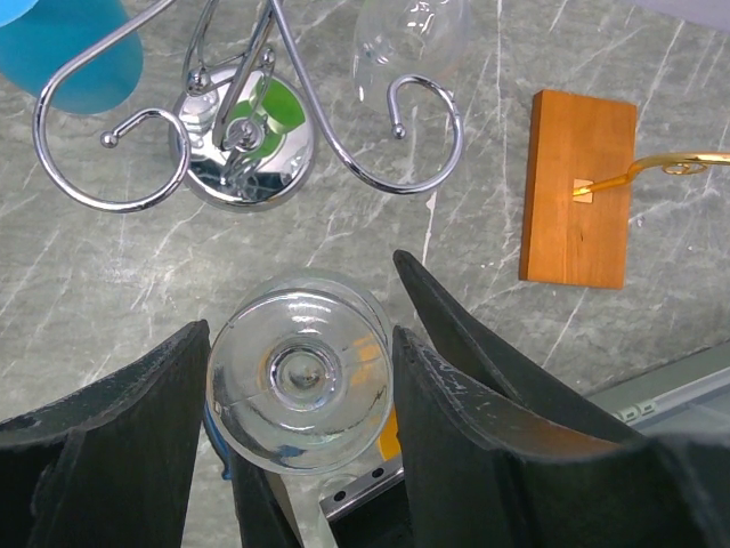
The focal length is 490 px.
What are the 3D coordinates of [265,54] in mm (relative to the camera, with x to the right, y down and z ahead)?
(-78, -171, 378)

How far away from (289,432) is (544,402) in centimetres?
9.0

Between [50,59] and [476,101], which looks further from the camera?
[476,101]

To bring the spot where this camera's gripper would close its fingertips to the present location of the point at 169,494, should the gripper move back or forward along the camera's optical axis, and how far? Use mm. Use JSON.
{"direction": "back", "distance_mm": 47}

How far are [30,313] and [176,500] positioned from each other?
17.45 inches

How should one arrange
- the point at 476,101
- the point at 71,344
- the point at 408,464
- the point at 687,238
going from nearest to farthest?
1. the point at 408,464
2. the point at 71,344
3. the point at 476,101
4. the point at 687,238

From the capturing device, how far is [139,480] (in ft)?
0.276

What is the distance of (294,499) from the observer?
1.654ft

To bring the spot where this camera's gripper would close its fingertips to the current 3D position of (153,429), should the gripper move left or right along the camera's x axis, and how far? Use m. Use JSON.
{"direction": "left", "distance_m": 0.022}

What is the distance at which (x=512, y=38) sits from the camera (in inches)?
22.59

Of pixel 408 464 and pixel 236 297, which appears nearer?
pixel 408 464

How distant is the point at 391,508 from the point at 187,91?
426 millimetres

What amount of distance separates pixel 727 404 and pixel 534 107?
0.353 meters

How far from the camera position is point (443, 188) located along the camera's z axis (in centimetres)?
55.2

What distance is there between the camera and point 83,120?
18.13 inches

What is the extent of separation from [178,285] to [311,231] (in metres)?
0.147

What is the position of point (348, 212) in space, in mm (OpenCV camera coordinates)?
(-19, -65, 526)

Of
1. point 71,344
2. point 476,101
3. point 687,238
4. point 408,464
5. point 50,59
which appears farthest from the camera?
point 687,238

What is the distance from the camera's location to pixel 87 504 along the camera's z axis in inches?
2.54

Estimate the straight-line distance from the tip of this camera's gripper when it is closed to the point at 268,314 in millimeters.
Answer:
12

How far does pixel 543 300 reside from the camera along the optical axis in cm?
58.2

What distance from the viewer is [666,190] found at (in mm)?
624

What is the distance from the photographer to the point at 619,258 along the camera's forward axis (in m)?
0.584

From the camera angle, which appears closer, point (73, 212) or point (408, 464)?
point (408, 464)

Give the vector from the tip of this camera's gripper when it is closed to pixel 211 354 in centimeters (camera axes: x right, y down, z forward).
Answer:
(-2.6, 0.5, -0.9)

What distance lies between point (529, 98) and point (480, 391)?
0.556 meters

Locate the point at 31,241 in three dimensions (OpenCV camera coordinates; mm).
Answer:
(-323, -32, 448)
